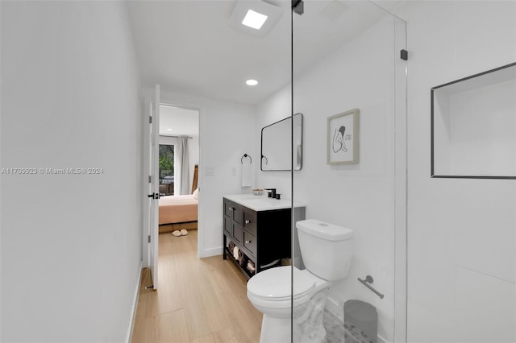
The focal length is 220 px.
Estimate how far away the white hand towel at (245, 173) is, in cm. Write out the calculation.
Opposite edges: (246, 162), (246, 187)
Physical size ≈ 37.4 cm
Size in the image = 187 - 162 = 25 px
Depth = focal length × physical size / size in the image = 220 × 37.4 / 25 = 329.1 cm
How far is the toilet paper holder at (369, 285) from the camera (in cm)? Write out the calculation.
Opposite edges: (357, 277), (383, 298)
Physical size ≈ 19.0 cm
Size in the image = √((383 - 357)² + (298 - 277)²) = 33 px
Depth = focal length × physical size / size in the image = 220 × 19.0 / 33 = 126.7 cm
